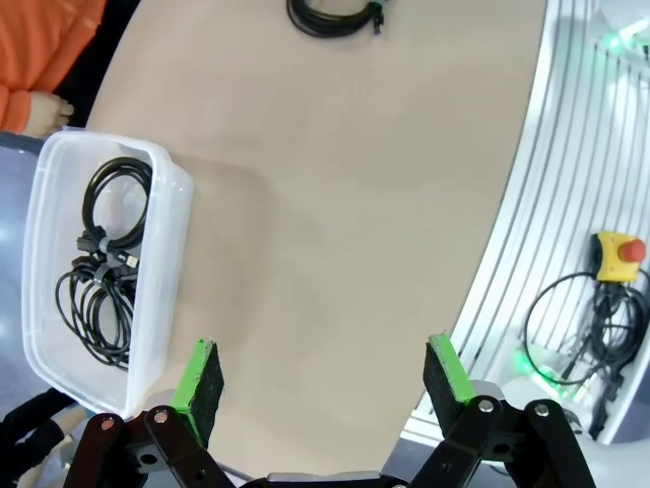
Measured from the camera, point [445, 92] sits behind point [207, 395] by 28 centimeters.
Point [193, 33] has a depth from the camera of 44 centimeters.
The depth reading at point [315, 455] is 46 centimeters.
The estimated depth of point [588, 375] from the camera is 47 centimeters.
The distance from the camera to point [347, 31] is 40 centimeters.
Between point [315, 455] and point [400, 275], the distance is 28 centimeters.
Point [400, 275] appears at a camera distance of 43 centimeters.
